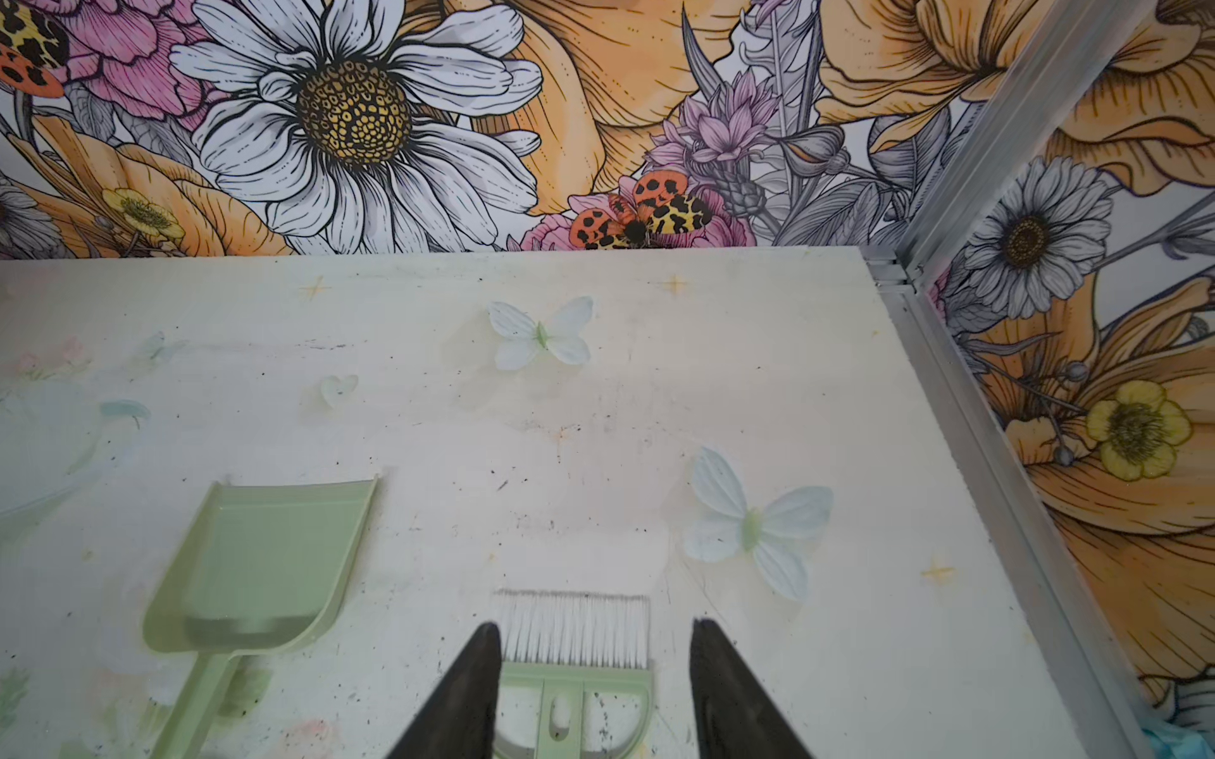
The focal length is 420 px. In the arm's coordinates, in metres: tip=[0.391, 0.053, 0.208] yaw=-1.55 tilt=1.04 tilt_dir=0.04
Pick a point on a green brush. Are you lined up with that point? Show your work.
Green brush: at (576, 639)
Where the gripper would land if lowered vertically: (604, 677)
Error right in the image ≈ -0.018 m
Error up in the image ≈ 0.020 m
Image right, in the arm's axes = (cos(yaw), sin(yaw)) = (cos(-1.55), sin(-1.55)) = (0.021, -1.000)
Image up, in the arm's axes = (-sin(yaw), cos(yaw)) = (1.000, 0.021)
Move = error right × image right + error up × image up = -0.018 × (0.021, -1.000) + 0.020 × (1.000, 0.021) = (0.020, 0.018) m
Goal = tip + move = (0.391, 0.053) + (0.020, 0.018) = (0.411, 0.071) m
Length of the move = √(0.020² + 0.018²) = 0.027 m
Lined up (within 0.02 m)? 0.027 ≥ 0.02, so no
